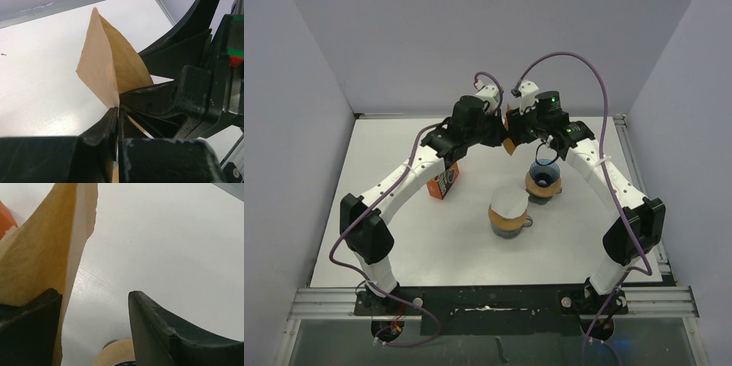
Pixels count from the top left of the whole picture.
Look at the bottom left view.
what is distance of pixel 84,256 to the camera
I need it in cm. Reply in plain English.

The distance from the camera to pixel 84,256 is 40.8 cm.

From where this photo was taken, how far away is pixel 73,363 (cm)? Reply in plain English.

The z-distance from the camera to pixel 73,363 is 38.4 cm.

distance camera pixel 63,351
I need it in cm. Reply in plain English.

In this image, the depth of pixel 63,351 is roughly 38.5 cm.

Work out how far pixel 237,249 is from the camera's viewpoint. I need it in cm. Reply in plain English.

The z-distance from the camera to pixel 237,249 is 44.1 cm.

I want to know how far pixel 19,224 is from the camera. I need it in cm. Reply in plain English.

From the lens, pixel 19,224 is about 40.2 cm away.

